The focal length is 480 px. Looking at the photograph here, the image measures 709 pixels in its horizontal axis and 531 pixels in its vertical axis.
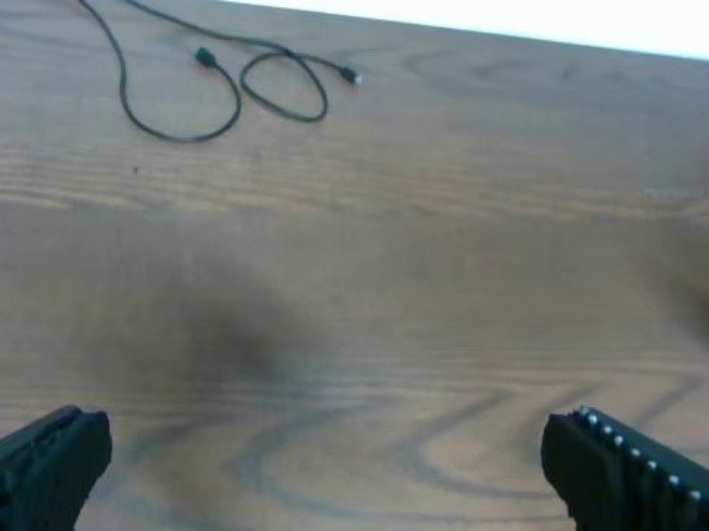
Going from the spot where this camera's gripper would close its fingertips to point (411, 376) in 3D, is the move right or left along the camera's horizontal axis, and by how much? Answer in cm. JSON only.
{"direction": "right", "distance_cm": 4.9}

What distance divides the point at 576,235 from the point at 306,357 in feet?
1.05

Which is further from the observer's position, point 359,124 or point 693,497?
point 359,124

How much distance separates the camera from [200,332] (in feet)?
1.15

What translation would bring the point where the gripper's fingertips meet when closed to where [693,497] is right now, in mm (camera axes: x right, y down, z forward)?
(50, -4, -31)

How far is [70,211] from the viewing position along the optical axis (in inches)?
14.95

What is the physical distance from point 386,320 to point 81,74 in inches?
15.42

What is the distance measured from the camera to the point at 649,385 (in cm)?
42.2

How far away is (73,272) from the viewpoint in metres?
0.35

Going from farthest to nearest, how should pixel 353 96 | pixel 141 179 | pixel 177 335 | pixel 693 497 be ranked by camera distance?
1. pixel 353 96
2. pixel 141 179
3. pixel 177 335
4. pixel 693 497

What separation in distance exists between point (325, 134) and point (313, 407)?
288mm

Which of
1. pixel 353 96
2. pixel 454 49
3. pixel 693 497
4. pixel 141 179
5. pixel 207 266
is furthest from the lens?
pixel 454 49

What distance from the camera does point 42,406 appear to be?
29.7 cm

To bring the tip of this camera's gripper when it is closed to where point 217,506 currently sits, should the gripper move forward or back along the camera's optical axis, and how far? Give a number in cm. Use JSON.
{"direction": "forward", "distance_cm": 19.7}

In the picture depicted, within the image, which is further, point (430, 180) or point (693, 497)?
point (430, 180)

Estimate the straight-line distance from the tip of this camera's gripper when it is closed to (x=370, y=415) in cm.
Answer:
26.4

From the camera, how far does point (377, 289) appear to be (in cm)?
41.0

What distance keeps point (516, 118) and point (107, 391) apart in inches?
21.05

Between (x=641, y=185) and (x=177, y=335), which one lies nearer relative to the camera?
(x=177, y=335)

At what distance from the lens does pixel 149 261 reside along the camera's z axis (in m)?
0.37

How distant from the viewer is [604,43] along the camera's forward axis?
29.89 inches

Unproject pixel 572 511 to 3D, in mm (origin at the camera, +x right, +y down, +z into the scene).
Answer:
(39, 45, 89)

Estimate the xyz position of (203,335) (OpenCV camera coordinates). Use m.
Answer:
(-0.112, 0.052, 0.350)

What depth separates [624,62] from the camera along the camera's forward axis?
74.9 centimetres

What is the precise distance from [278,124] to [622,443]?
468mm

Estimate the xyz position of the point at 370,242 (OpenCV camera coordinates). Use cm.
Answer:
(1.3, -2.1, 43.7)

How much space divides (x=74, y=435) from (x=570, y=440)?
8.7 cm
